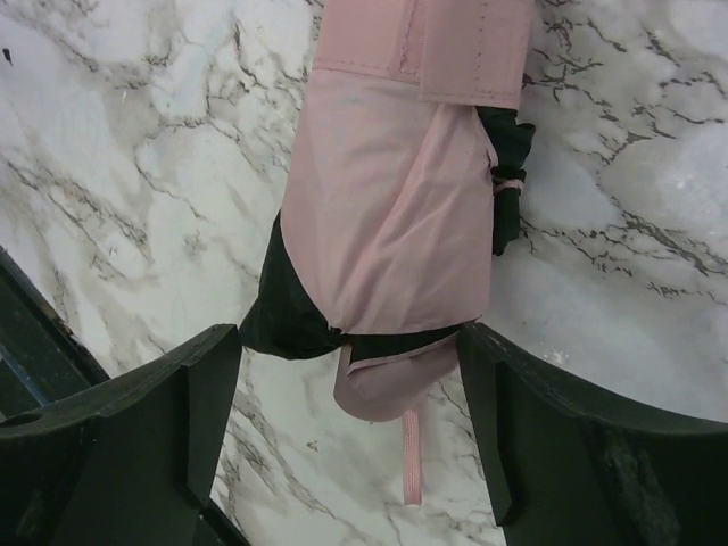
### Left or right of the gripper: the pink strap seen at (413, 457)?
Right

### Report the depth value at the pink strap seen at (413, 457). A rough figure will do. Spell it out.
Twenty-two centimetres

